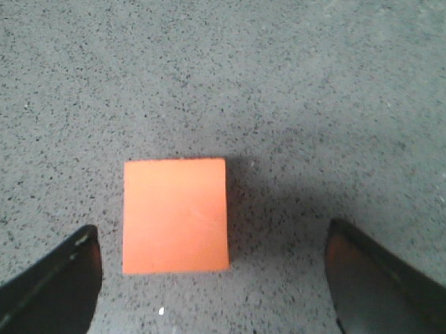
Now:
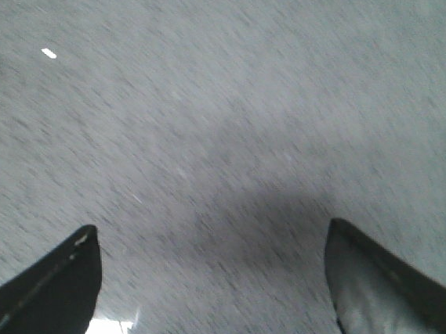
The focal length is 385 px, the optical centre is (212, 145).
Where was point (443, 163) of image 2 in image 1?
[422, 218]
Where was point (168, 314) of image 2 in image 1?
out of view
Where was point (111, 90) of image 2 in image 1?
[36, 179]
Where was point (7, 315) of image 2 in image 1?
on the gripper
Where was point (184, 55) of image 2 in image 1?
[116, 129]
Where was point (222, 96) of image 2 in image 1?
hidden
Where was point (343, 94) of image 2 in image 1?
[298, 150]
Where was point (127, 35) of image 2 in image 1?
[52, 115]
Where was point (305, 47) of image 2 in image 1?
[251, 101]
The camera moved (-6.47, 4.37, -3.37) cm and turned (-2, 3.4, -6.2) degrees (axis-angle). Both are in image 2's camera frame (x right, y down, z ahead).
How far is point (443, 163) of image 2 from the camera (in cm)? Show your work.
Match in image 1: (422, 218)
Lens distortion: small
With the camera's turn undone = (422, 218) rotated by (2, -3.4, 6.2) degrees = (384, 222)
Disparity in x = 384 - 443 = -59 px
Pixels from centre = 384 - 212 = 172 px
Depth = (focal length * move right - pixels from centre * move ahead) / disparity = (385 * (-6.47) - 172 * (-3.37)) / (-59) = (-2490.95 - (-579.64)) / (-59) = -1911.31 / (-59) = 32.4 cm
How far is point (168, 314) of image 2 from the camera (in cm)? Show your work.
Match in image 1: out of view, so can't triangulate
Depth: about 27.1 cm
